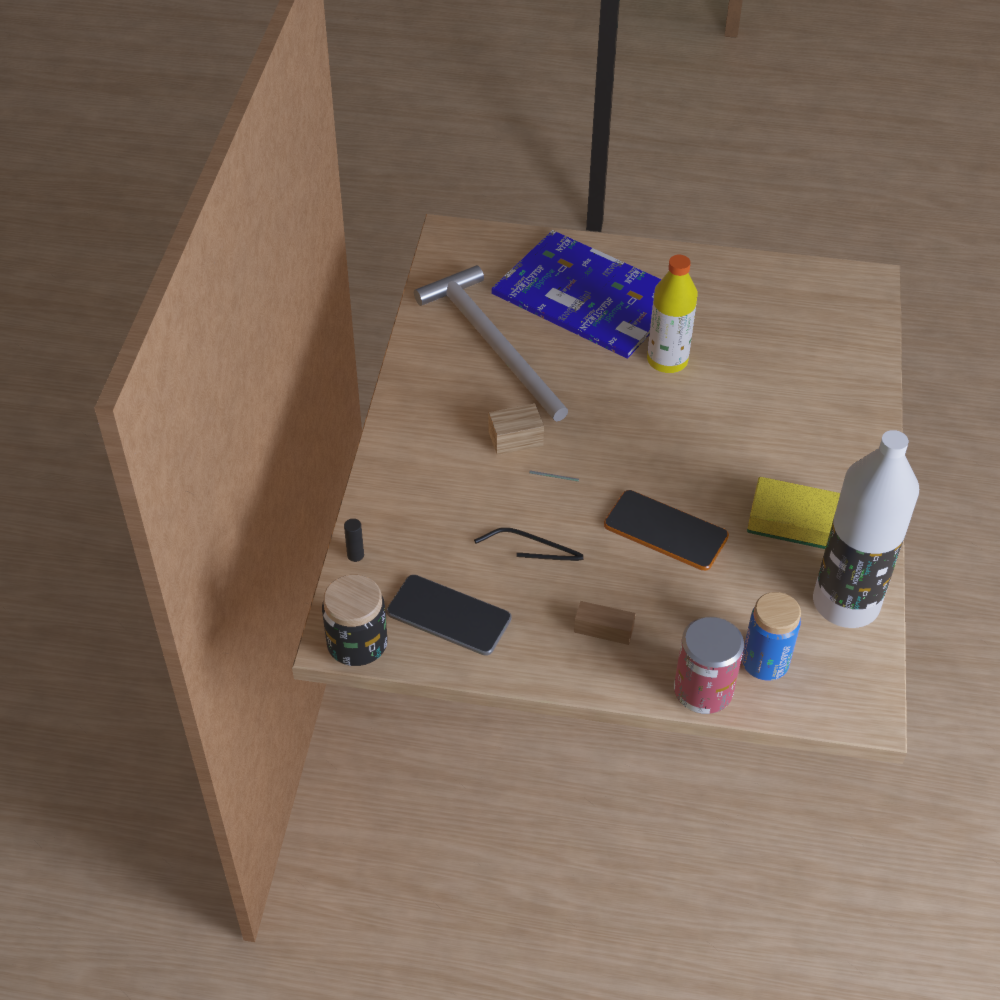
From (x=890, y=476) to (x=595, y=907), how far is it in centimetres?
115.2

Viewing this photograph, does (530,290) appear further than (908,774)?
No

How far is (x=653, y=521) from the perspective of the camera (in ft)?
6.853

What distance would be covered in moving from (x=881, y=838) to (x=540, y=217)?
179.1 centimetres

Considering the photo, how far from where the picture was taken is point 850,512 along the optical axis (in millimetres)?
1841

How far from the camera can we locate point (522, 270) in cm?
241.0

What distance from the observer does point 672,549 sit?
205.8cm

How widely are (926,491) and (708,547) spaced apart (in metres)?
1.345

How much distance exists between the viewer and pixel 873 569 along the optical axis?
1893mm

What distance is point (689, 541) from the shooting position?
2.067 meters

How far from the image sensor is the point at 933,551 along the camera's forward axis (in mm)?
3147

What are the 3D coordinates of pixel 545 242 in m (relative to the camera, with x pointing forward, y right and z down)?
(2.453, 0.072, -0.410)

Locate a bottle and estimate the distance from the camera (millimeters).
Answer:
(672, 318), 2200 millimeters

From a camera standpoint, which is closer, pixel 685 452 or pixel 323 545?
pixel 685 452

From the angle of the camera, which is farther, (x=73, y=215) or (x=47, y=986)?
(x=73, y=215)

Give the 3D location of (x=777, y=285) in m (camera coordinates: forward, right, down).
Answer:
(2.410, 0.434, -0.335)

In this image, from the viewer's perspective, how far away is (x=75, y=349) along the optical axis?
3.507 m

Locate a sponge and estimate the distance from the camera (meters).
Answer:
(792, 512), 2.063 meters

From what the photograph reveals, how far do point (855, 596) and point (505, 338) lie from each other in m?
0.673
